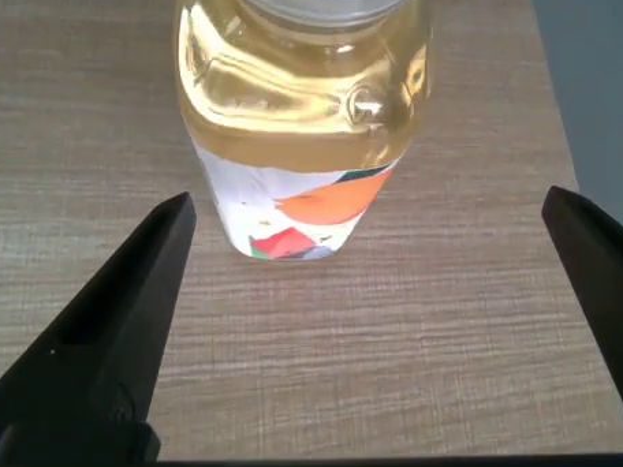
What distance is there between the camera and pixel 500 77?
0.270 m

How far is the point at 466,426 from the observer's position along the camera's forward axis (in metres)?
0.209

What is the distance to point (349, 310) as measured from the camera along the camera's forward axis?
0.218 m

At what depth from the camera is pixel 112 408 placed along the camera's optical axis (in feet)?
0.240

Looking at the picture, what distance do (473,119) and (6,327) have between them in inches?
10.33

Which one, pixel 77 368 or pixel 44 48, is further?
pixel 44 48

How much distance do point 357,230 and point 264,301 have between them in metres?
0.060

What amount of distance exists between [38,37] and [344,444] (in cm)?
26.1

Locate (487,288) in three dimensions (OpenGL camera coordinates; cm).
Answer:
(9.2, -2.9, -22.9)

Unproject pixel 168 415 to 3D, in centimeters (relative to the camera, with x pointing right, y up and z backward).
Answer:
(-6.2, -8.0, -19.6)

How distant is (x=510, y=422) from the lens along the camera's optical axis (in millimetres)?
211

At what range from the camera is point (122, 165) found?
0.740ft

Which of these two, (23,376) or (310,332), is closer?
(23,376)

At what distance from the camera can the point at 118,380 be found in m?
0.076

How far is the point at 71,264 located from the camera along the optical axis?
0.687 feet

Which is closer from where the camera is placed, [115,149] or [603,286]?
[603,286]

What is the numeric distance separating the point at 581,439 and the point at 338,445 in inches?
4.83

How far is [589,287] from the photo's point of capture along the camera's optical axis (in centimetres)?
9.6

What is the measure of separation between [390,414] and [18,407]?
6.80 inches

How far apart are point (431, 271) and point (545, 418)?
0.092 m

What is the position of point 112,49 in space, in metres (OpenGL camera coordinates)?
(-0.109, 0.101, -0.243)
